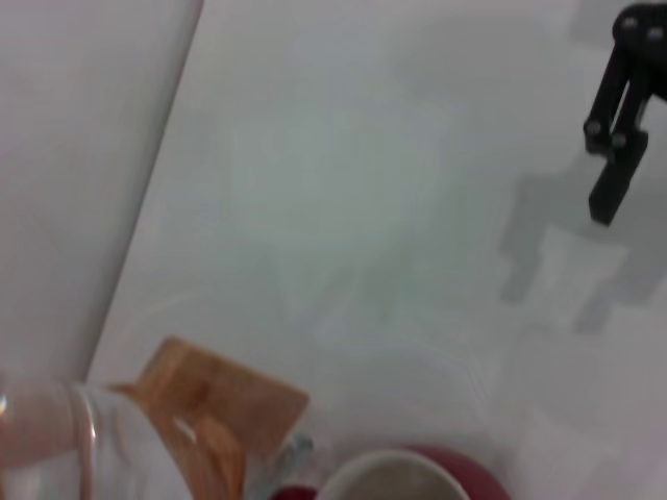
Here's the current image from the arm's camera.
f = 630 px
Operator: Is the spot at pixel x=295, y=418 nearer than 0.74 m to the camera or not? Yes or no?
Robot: Yes.
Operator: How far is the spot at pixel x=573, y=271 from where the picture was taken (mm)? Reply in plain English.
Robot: Seen from the camera, the spot at pixel x=573, y=271 lies at a depth of 343 mm.
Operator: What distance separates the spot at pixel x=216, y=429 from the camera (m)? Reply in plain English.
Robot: Relative to the camera, the spot at pixel x=216, y=429 sits at a depth of 0.286 m.
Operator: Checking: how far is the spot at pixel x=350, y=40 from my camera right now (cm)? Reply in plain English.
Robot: Relative to the camera, the spot at pixel x=350, y=40 sits at a depth of 46.5 cm.
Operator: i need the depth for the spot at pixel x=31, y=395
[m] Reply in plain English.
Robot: The estimated depth of the spot at pixel x=31, y=395 from the camera is 0.230 m.
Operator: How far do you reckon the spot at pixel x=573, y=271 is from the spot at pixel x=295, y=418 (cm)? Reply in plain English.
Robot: The 3D distance between the spot at pixel x=573, y=271 and the spot at pixel x=295, y=418 comes to 17.5 cm.
